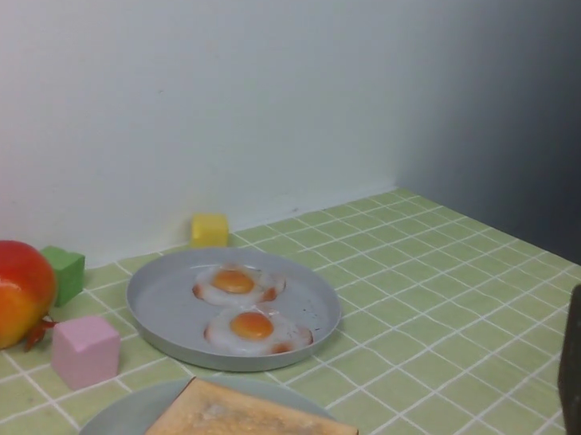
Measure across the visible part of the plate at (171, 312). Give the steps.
Physical span ≈ 19.2 cm
Edge pixels: (130, 309), (340, 309)
Span in the image = 340 - 130 = 210 px
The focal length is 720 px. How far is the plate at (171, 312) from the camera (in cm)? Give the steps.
Depth = focal length * physical span / span in the image = 720 * 19.2 / 210 = 65.8 cm
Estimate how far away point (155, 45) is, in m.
0.674
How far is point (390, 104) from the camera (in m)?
0.974
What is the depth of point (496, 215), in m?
1.310
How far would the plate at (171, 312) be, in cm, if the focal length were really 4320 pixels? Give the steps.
Depth = focal length * physical span / span in the image = 4320 * 19.2 / 210 = 395.0 cm
